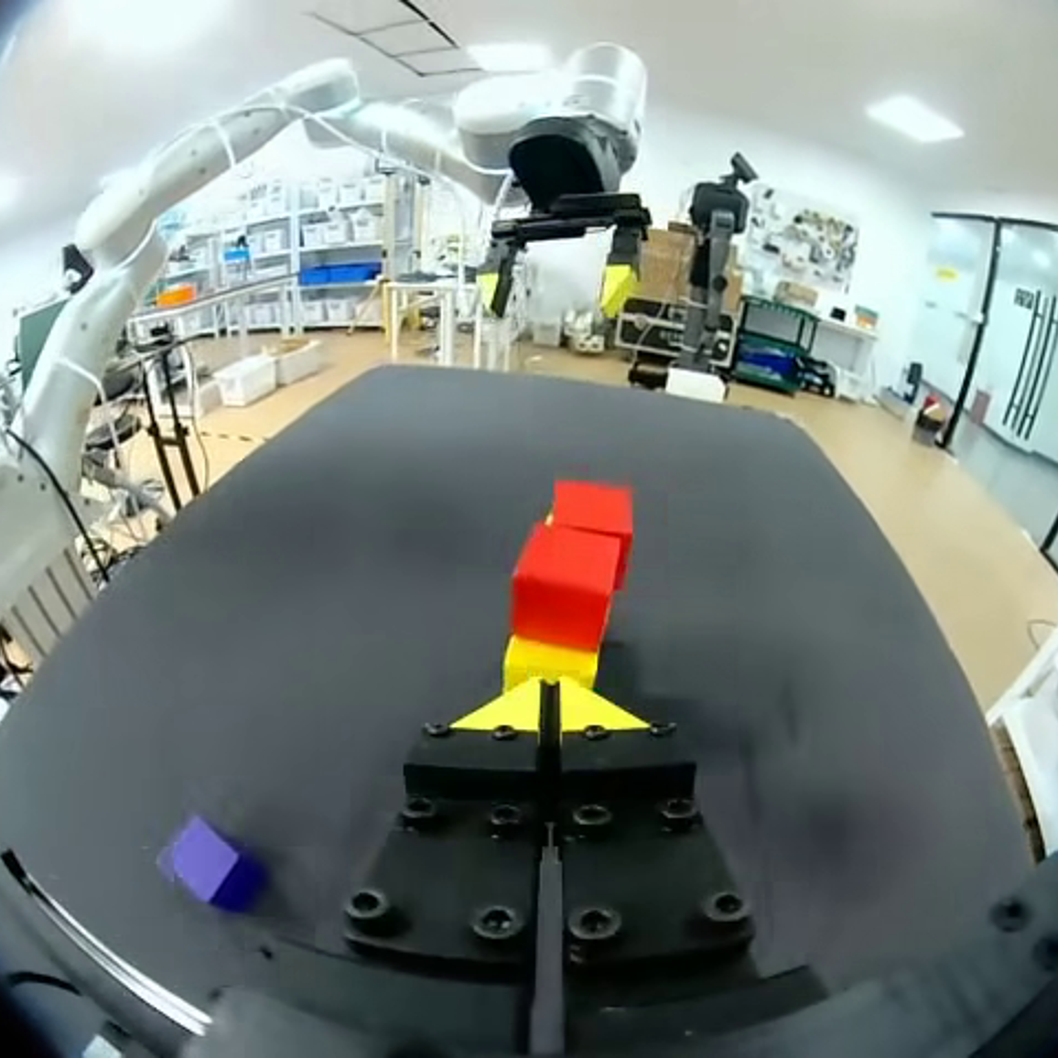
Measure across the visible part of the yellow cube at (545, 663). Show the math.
Real size ≈ 3.1 cm
Opposite edges: (505, 663), (596, 663)
Size in the image = 596 - 505 = 91 px
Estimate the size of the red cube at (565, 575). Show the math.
Real size ≈ 3.9 cm
Opposite edges: (552, 644), (574, 529)
Size in the image = √((574 - 552)² + (644 - 529)²) = 117 px
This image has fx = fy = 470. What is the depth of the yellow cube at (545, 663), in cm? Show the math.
Depth = focal length · real size / size in the image = 470 · 3.1 / 91 = 16.0 cm
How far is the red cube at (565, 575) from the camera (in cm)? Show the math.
Depth = focal length · real size / size in the image = 470 · 3.9 / 117 = 15.7 cm
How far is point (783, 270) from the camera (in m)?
3.651
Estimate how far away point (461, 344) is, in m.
3.364
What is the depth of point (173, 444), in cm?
109.8
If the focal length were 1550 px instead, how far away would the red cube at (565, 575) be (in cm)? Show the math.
Depth = focal length · real size / size in the image = 1550 · 3.9 / 117 = 51.7 cm
